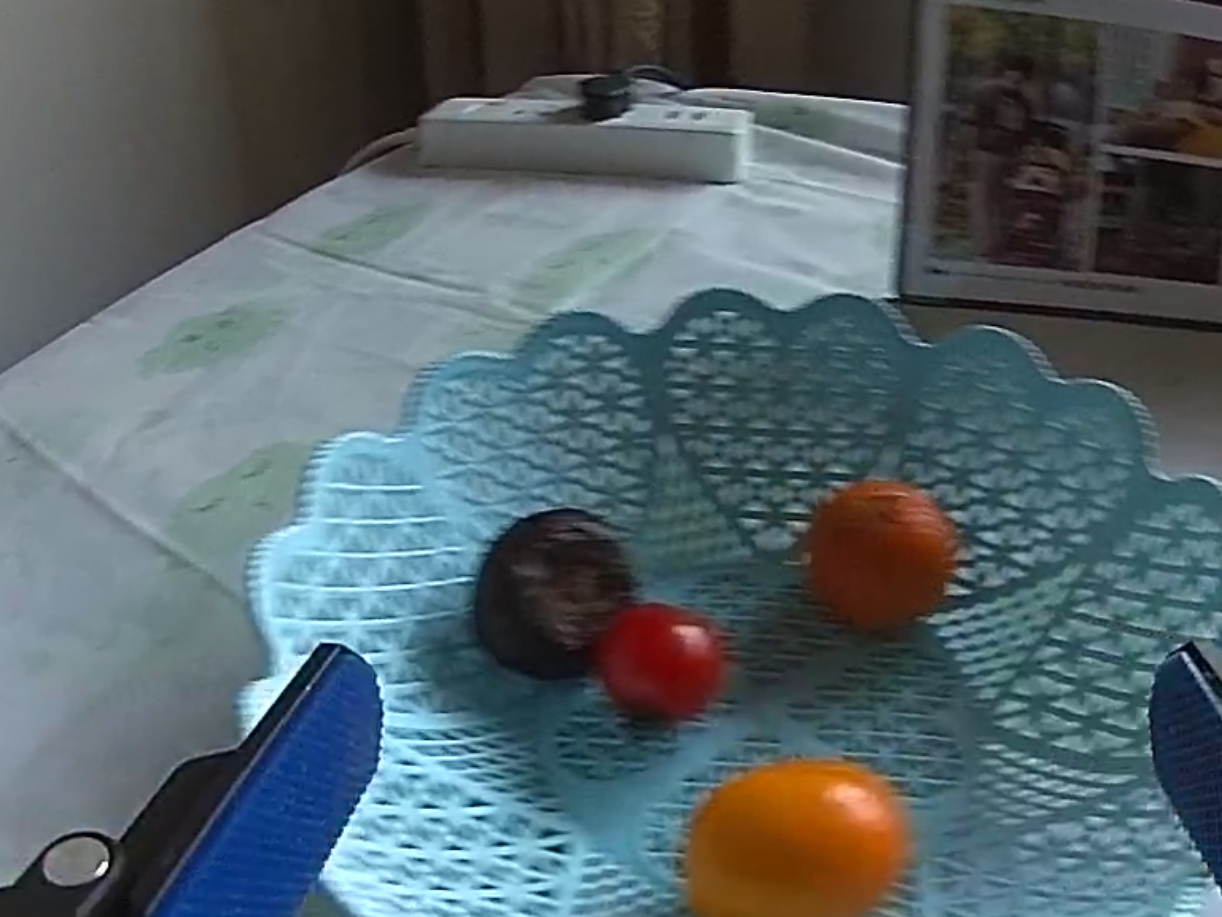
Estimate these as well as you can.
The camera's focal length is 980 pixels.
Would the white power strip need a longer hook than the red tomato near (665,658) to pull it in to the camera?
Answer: yes
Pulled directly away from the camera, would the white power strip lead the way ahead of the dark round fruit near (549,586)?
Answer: yes
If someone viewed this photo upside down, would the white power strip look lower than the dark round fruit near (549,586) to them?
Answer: yes
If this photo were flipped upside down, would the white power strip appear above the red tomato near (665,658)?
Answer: no
